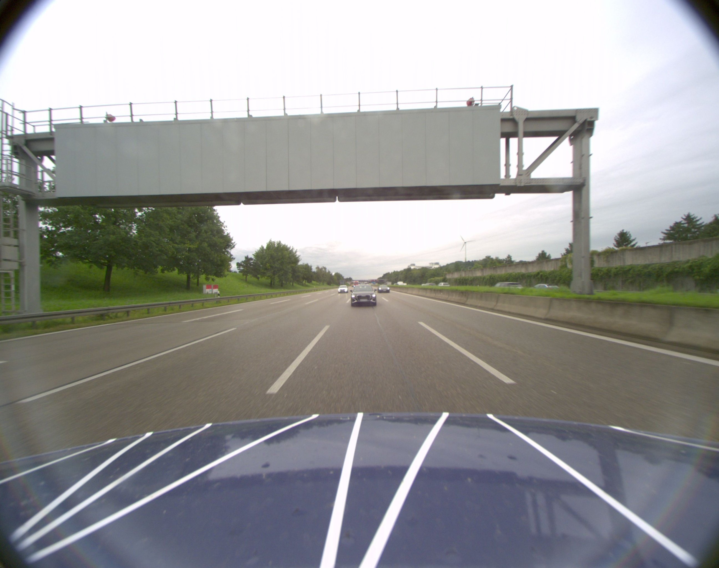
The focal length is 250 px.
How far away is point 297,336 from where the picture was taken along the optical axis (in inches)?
339

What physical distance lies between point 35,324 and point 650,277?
175 ft

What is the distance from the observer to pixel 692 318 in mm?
5117

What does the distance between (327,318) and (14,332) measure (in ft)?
39.0

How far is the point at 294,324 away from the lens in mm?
10866

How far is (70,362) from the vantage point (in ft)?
20.3

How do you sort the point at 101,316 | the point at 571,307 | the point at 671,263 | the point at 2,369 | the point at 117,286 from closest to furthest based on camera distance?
the point at 2,369 < the point at 571,307 < the point at 101,316 < the point at 117,286 < the point at 671,263

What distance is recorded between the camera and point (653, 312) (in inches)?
229

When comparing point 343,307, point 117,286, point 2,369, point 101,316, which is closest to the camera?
point 2,369

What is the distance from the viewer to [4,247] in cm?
1027

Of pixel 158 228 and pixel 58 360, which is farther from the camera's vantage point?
pixel 158 228

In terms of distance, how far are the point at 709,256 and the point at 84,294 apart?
199 feet

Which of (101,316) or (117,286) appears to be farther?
(117,286)

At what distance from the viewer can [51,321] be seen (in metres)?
10.3

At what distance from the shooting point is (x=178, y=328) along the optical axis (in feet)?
35.8

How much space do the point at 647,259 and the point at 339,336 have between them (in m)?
44.2

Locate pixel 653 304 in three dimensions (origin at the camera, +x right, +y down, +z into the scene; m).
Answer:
(7.12, 0.44, 6.15)

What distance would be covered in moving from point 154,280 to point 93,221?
1478cm

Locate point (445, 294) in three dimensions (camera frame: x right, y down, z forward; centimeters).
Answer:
(685, 61, 2047)

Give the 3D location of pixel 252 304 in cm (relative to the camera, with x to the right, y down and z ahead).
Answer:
(-1045, 166, 2442)

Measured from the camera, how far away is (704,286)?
26301mm

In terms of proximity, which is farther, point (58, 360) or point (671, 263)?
point (671, 263)

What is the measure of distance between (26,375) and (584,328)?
13750 mm
